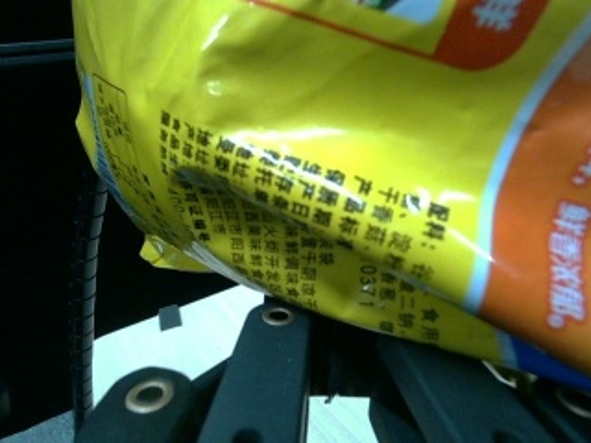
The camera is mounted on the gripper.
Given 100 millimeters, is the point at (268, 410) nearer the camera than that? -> Yes
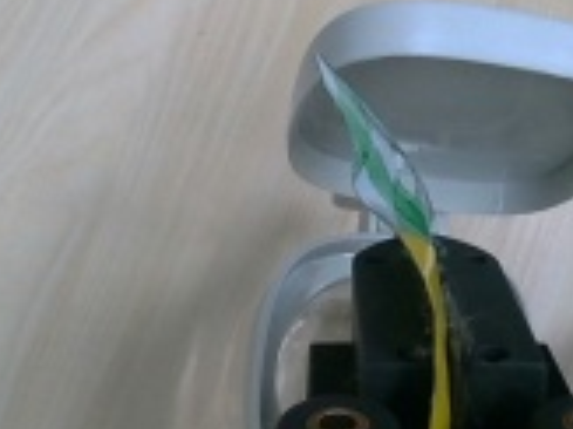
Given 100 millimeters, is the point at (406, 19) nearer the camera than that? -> No
